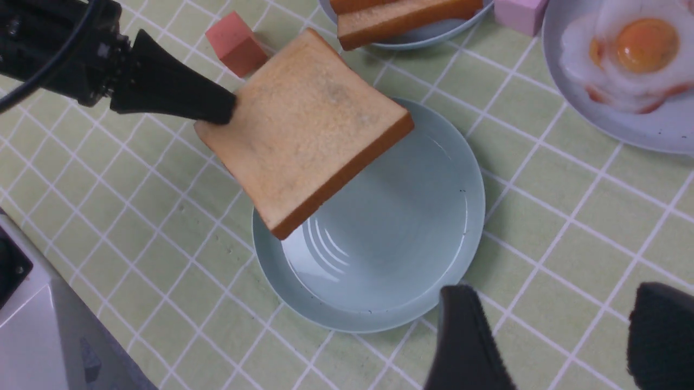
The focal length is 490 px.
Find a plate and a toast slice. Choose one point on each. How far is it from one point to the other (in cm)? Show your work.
Plate: pixel (362, 266), depth ≈ 38.4 cm
Toast slice: pixel (314, 125), depth ≈ 33.4 cm
Difference in the image plane ≈ 10.8 cm
Depth difference = 38.4 - 33.4 = 5.0 cm
Total distance = √(difference in the image plane² + depth difference²) = √(10.8² + 5.0²) = 11.9 cm
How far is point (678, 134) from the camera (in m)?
0.339
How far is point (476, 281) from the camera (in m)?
0.357
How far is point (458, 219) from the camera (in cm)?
36.9
